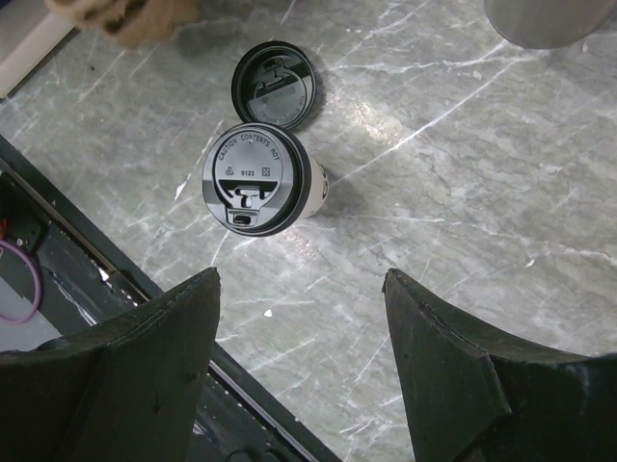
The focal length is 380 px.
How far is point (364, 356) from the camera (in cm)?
38.6
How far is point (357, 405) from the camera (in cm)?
39.1
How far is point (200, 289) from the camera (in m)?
0.121
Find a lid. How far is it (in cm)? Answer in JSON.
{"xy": [273, 84], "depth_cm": 39.6}
